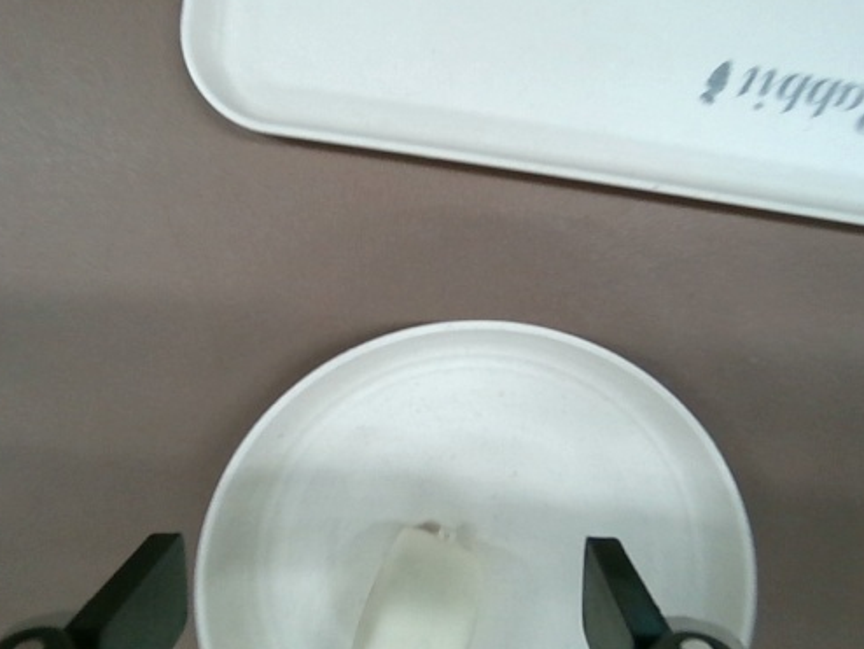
- To get the plate near (x=564, y=417) to the horizontal middle of the wrist-camera image, which way does it need to be moved sideways?
= left
- Quick one: in the image, is the small pale bun right of the plate near (x=564, y=417) or left of it?
= left
- Ignoring left and right, is the small pale bun up or down from the plate near (x=564, y=417) in the picture?
= down
- Assess: does a 17 centimeters forward motion of the gripper leave the fingertips short of the small pale bun? Write 1 for yes and 0 for no.
= 0
